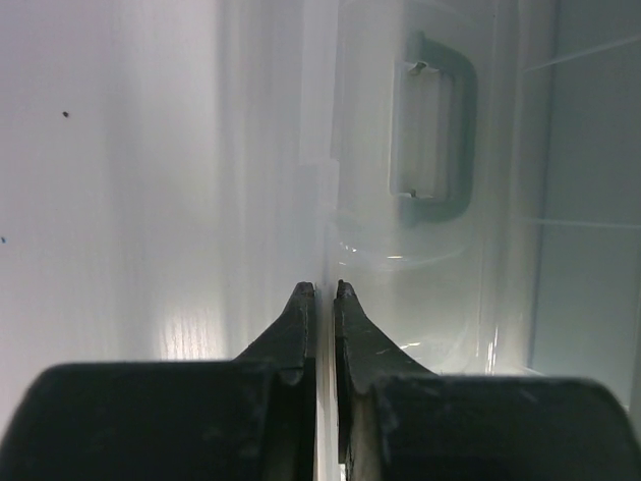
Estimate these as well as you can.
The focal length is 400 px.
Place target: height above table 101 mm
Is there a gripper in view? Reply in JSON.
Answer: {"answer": "yes"}
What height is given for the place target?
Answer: 101 mm
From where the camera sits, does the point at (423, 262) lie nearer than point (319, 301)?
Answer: nope
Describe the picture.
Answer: A dark two-fingered gripper closes around the edge of a clear plastic container that has a handle-like opening, beside a pale surface.
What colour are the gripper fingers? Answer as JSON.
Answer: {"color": "black"}
